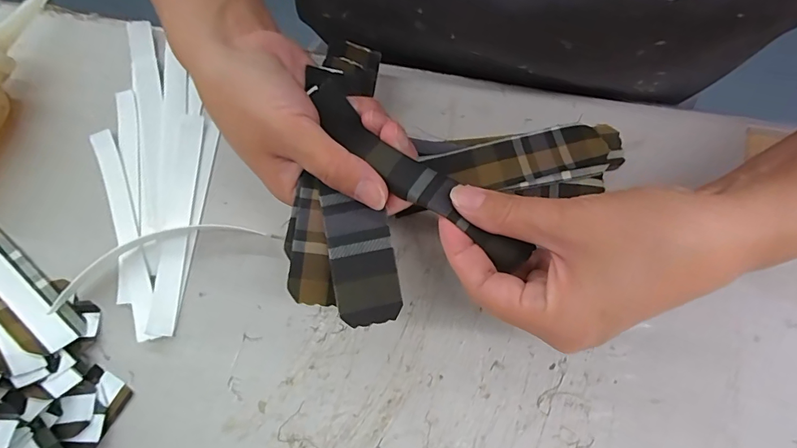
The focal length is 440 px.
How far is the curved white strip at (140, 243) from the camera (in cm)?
27.4
